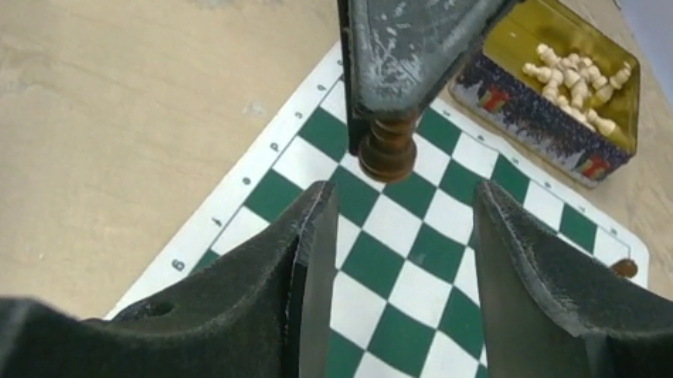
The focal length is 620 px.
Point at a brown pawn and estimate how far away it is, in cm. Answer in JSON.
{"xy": [388, 146], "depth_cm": 16.0}
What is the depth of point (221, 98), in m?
0.430
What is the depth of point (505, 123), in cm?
55.2
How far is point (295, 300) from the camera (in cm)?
8.9
